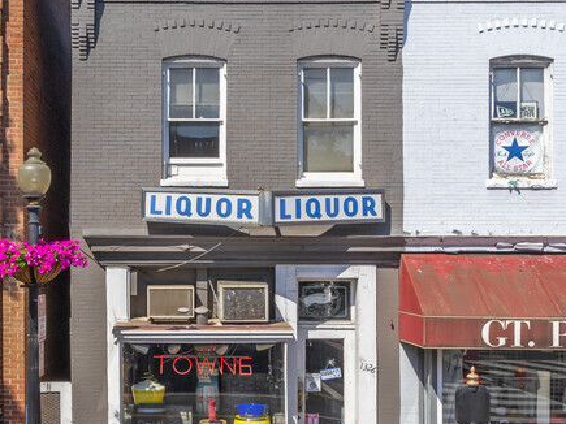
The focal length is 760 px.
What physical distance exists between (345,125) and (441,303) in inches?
114

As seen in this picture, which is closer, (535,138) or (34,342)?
(34,342)

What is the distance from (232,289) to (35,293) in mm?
2690

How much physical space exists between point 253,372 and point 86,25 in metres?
5.34

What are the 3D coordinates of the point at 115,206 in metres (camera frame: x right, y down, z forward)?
(-2.34, -0.08, 10.52)

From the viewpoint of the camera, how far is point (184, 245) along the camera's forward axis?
10.4m

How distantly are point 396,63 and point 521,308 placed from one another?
149 inches

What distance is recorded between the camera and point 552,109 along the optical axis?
1081 centimetres

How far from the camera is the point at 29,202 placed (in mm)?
8946

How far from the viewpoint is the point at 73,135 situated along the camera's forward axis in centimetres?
1056

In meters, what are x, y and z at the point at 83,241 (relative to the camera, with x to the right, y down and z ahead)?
(-2.77, 0.41, 10.45)

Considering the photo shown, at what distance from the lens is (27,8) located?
11048 millimetres

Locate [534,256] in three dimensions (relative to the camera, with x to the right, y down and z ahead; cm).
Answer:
(344, 62, 1062)

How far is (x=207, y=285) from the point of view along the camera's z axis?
10.6 metres

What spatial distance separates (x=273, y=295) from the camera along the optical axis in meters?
10.6

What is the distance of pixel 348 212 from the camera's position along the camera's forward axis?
10.4m

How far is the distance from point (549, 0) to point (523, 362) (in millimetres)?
5055

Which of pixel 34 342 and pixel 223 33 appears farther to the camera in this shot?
pixel 223 33

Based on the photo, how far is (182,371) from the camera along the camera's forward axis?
1039cm

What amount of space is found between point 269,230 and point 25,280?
11.0 feet
